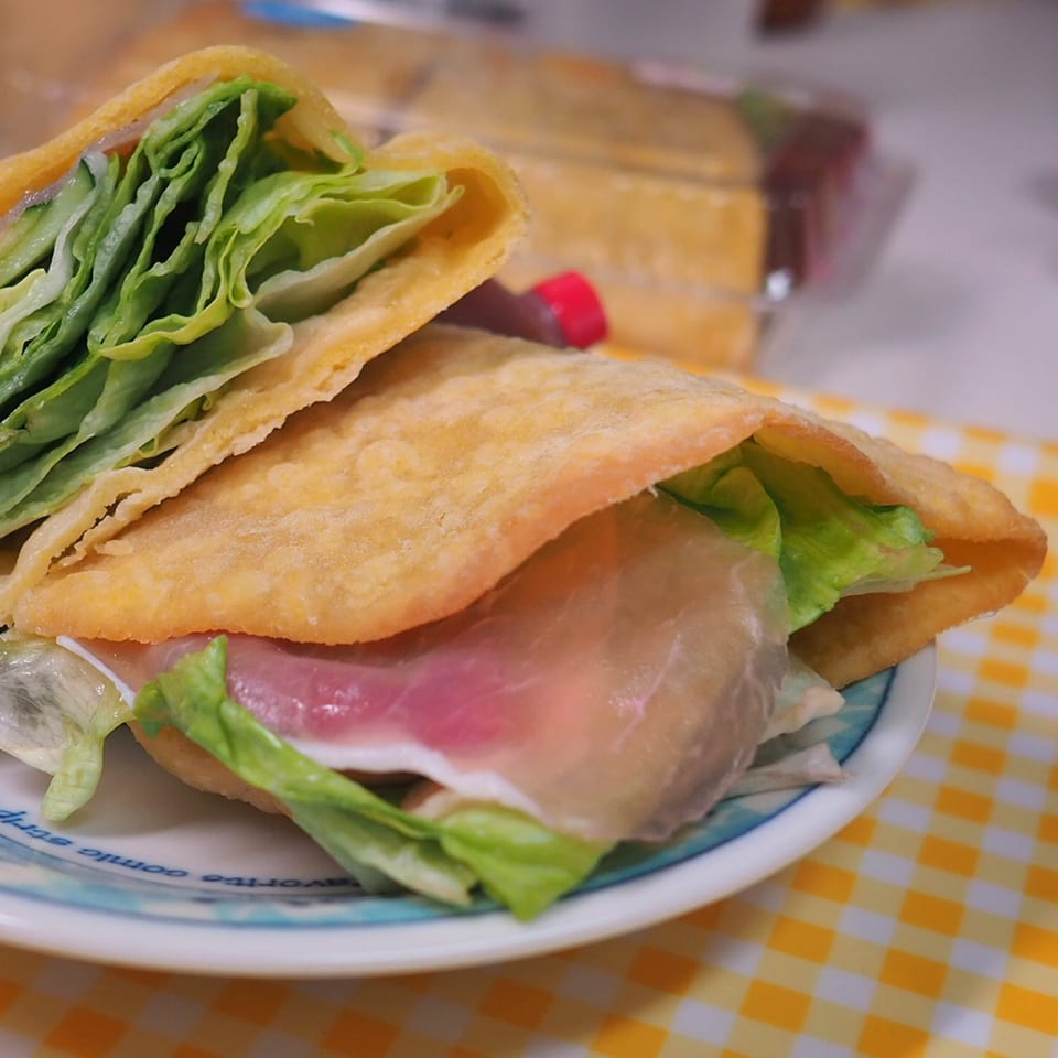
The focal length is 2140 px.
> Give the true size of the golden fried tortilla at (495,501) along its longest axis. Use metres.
0.137 m
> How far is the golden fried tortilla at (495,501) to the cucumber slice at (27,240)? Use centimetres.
7.9 cm
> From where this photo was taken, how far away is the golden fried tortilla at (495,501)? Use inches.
10.7 in
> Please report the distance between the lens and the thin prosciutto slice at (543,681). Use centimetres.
26.7 cm
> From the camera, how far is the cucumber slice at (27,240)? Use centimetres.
30.1 cm
